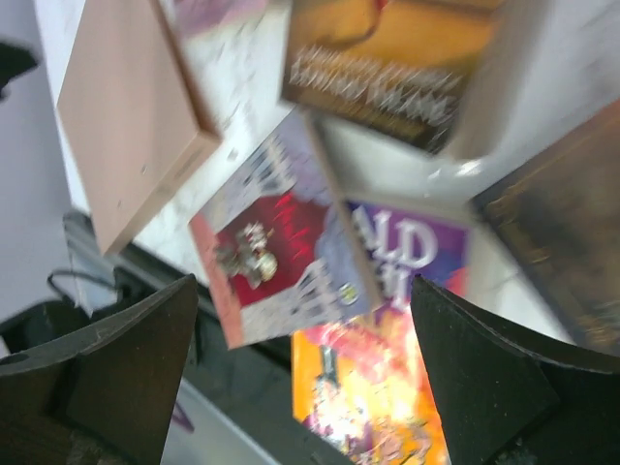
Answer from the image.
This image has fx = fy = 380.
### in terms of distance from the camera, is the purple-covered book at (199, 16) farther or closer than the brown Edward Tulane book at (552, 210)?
Farther.

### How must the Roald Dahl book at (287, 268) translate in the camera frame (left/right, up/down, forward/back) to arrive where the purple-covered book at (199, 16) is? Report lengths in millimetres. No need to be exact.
Left 66 mm; up 185 mm; forward 13 mm.

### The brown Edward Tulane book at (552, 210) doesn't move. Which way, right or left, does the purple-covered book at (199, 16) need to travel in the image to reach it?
Right.

